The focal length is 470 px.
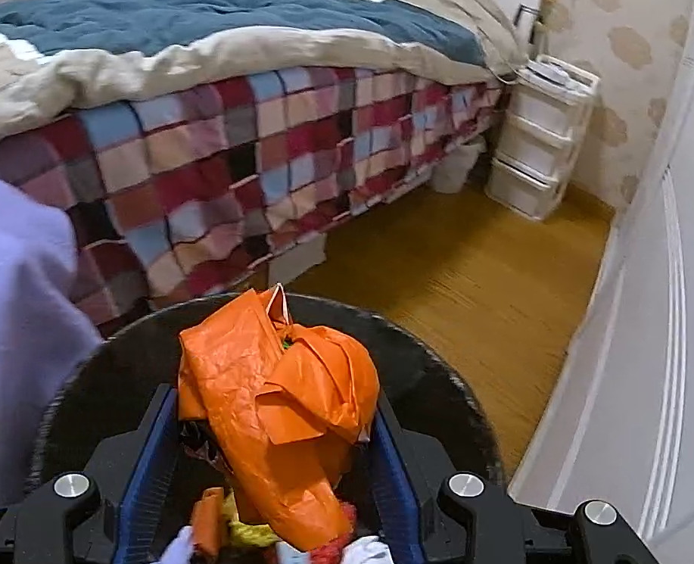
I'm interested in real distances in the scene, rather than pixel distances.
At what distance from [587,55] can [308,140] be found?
1.433m

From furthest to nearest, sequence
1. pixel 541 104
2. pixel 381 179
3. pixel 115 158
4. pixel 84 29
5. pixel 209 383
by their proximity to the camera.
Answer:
pixel 541 104 → pixel 381 179 → pixel 84 29 → pixel 115 158 → pixel 209 383

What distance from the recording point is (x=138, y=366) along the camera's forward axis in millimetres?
288

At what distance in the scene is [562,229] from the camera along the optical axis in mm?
1660

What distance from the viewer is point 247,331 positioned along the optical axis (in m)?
0.104

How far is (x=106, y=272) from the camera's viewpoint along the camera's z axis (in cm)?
53.6

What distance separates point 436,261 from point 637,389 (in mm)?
957

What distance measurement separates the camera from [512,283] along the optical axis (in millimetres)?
1348

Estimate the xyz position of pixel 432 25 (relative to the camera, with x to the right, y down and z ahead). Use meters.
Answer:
(0.242, -0.651, 1.059)

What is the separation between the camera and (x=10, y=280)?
224 mm

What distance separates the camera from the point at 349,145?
2.942 ft

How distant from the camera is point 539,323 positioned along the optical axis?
4.036 feet

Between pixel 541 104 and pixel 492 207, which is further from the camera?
pixel 492 207

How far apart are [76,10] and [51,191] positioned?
66.0 cm

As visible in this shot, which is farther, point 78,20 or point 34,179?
point 78,20

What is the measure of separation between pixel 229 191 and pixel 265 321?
0.604 meters

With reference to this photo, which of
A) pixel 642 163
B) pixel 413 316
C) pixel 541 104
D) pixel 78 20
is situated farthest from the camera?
pixel 642 163

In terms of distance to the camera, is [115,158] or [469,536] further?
[115,158]

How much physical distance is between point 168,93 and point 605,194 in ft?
5.973

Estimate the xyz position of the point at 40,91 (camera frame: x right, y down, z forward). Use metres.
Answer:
(-0.299, -0.195, 0.364)

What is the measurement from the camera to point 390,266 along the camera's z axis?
4.299 feet

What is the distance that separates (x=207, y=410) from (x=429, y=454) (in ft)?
0.152

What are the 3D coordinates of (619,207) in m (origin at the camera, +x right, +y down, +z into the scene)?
(1.181, -0.311, 1.739)
